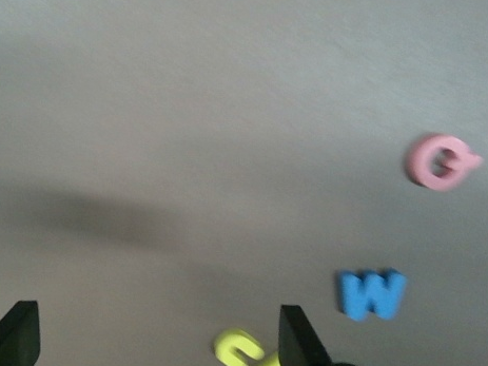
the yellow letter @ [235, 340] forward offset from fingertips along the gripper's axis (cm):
9.0
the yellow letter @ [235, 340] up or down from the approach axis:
down
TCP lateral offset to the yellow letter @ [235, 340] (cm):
4.2 to the right
